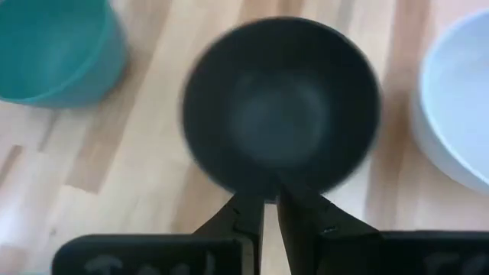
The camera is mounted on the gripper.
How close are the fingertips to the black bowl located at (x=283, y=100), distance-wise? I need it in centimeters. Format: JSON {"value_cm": 14.9}
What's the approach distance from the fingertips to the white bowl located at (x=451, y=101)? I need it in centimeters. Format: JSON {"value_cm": 14.2}
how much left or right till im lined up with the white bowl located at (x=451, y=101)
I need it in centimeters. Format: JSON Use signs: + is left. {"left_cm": -19.0}
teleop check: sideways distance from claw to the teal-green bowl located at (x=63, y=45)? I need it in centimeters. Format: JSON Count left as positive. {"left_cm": 23.6}
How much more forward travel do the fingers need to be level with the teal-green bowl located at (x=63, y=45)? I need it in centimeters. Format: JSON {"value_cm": 22.9}
